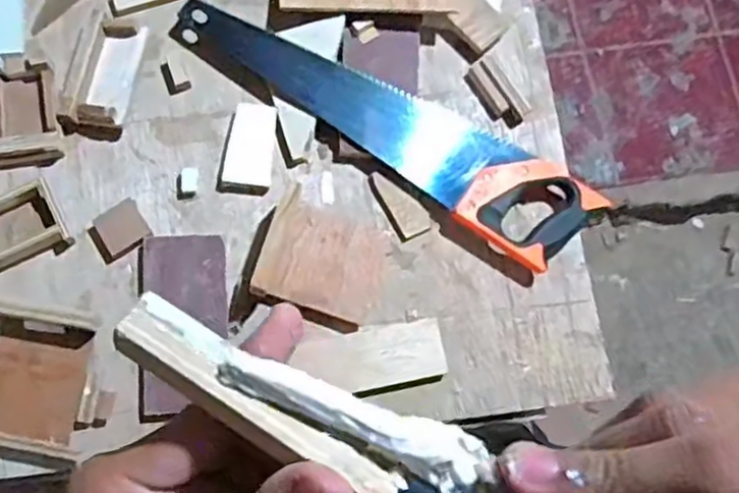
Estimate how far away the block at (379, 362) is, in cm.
77.5
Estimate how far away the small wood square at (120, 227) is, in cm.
78.4
